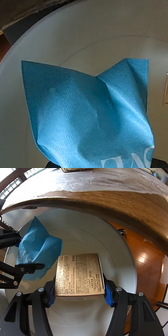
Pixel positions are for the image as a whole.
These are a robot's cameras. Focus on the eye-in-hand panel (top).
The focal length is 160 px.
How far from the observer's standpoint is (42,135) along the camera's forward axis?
3.07 inches

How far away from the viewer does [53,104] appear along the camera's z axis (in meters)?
0.078

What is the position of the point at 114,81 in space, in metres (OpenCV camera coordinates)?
(0.016, -0.001, 0.089)

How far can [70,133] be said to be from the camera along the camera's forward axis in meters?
0.073

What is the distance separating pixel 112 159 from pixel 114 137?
0.011 m

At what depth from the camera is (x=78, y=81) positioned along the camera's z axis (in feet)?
0.272

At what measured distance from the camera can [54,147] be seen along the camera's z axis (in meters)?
0.074

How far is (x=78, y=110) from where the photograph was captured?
0.251ft

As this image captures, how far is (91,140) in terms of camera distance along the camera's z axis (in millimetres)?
73

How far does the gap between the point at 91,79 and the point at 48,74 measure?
0.023 meters

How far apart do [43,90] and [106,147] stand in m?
0.041

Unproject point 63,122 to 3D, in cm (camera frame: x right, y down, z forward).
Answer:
(-1.0, 1.8, 7.5)

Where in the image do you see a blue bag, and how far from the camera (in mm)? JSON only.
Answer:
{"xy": [91, 121], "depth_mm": 76}

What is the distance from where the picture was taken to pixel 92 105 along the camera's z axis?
0.259 feet
